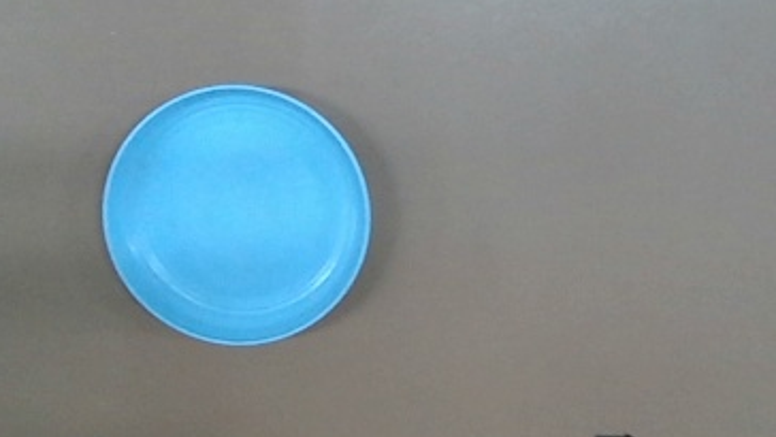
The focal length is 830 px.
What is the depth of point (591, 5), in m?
0.618
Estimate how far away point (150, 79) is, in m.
0.619
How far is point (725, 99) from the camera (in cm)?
63.0
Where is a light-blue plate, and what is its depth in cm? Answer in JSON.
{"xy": [237, 214], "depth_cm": 62.6}
